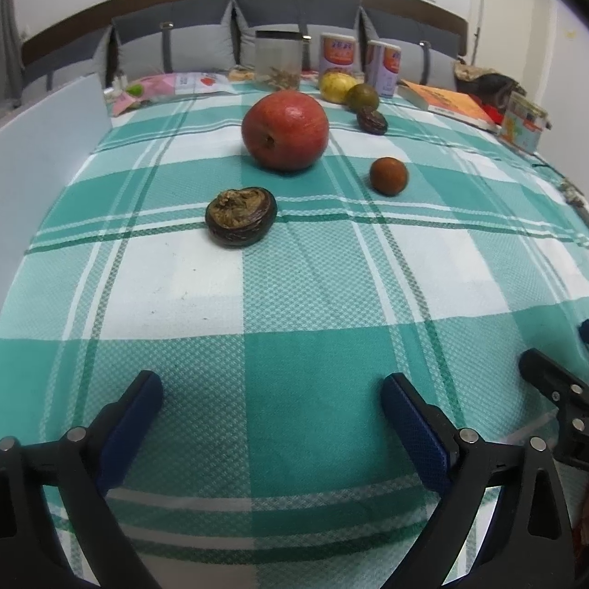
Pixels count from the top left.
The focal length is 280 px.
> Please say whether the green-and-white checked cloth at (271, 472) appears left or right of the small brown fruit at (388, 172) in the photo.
left
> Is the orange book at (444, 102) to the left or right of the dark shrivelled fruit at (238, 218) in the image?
right
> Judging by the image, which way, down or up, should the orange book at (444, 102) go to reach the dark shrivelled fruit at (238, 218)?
down
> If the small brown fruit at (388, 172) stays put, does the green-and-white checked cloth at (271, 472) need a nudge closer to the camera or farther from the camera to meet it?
farther
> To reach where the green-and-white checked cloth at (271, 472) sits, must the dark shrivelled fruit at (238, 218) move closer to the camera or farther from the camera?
closer
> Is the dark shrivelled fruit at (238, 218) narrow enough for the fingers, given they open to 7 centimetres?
yes
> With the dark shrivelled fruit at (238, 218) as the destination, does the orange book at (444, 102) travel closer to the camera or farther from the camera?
closer
